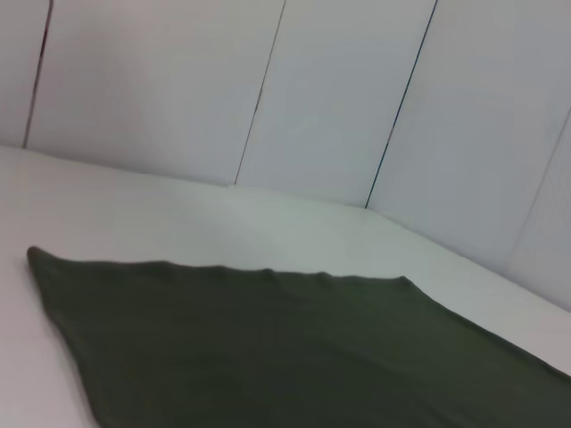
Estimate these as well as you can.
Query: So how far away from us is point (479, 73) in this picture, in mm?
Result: The depth is 1140 mm.
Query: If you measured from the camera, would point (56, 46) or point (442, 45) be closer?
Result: Point (56, 46).
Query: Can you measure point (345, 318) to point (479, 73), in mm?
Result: It's about 762 mm.
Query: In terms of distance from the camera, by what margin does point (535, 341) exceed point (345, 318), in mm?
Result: Estimated 125 mm.
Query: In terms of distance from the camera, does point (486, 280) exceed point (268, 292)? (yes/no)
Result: Yes
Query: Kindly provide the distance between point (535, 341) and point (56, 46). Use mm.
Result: It comes to 823 mm.
